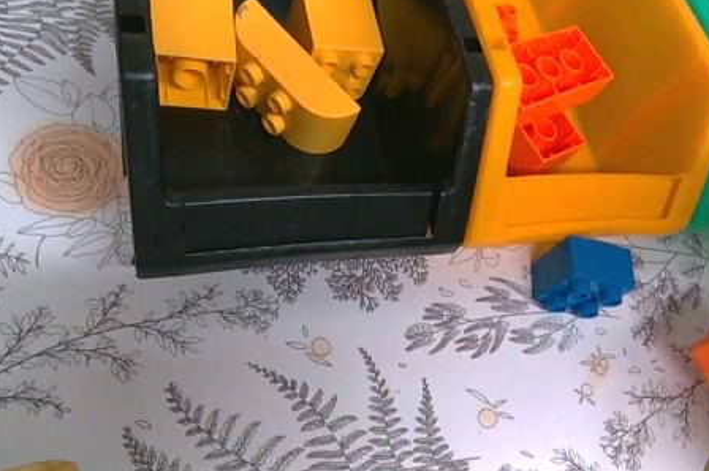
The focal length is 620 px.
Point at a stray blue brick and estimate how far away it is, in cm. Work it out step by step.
Pixel: (584, 275)
Edge pixels: (532, 277), (633, 277)
Size in pixels = 633 - 532 = 101 px
Physical size ≈ 4.3 cm
Distance from the camera = focal length * physical size / size in pixels = 620 * 4.3 / 101 = 26.4 cm
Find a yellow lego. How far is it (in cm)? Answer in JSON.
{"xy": [190, 13], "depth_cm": 23.6}
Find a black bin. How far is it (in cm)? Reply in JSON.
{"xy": [225, 196], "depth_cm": 19.7}
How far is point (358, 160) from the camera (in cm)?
27.4
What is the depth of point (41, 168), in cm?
22.8
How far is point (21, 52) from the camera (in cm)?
24.4
